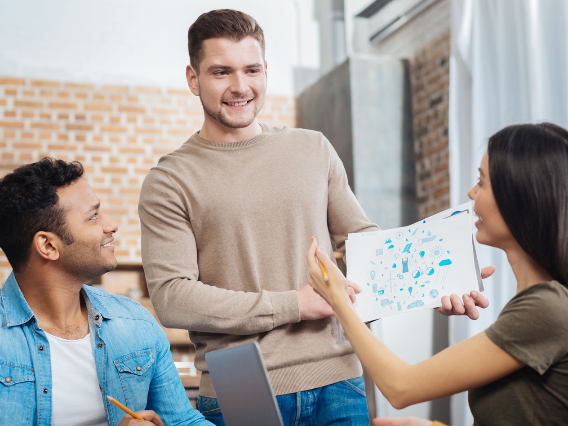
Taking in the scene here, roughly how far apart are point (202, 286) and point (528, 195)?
81 centimetres

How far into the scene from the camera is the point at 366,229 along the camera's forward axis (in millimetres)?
2078

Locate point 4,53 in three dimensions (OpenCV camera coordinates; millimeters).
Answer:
(-2025, -1157, 5917)

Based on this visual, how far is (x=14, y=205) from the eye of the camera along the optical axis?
81.5 inches

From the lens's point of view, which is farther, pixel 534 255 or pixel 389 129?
pixel 389 129

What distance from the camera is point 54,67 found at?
6003 millimetres

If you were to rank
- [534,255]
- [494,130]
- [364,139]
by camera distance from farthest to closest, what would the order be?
[364,139]
[494,130]
[534,255]

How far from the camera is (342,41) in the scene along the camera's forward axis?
20.5ft

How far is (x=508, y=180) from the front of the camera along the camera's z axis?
142 centimetres

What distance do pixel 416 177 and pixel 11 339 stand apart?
3984 millimetres

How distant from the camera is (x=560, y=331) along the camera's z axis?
1299 millimetres

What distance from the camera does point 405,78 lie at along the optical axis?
18.3ft

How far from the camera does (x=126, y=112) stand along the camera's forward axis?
6106 millimetres

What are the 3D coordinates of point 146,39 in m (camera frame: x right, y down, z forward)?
(-1.06, -1.34, 6.23)

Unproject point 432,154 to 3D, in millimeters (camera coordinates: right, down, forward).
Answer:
(989, -392, 5305)

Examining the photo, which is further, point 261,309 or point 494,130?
point 494,130

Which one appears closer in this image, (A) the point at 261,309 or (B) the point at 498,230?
(B) the point at 498,230

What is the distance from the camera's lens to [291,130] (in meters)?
2.19

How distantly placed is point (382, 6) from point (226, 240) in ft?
14.0

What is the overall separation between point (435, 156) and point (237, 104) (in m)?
3.38

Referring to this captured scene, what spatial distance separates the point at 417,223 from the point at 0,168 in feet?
15.3

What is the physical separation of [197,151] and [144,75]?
427 centimetres

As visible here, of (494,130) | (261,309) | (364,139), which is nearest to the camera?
(261,309)
